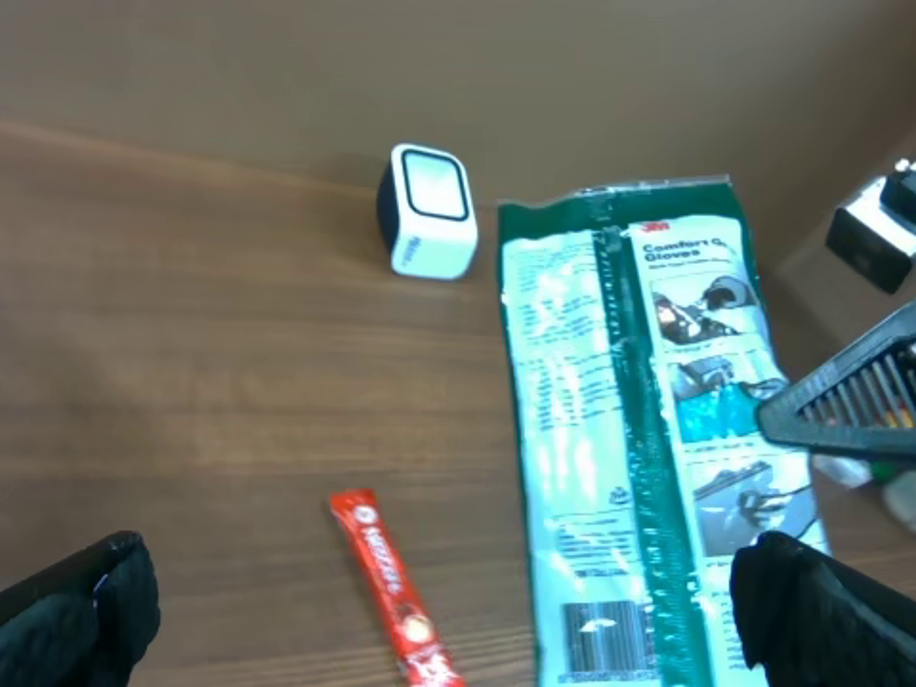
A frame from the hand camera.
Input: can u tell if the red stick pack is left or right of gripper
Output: For the red stick pack, it's left.
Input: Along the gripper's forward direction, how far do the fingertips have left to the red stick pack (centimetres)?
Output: The red stick pack: 20.0 centimetres.
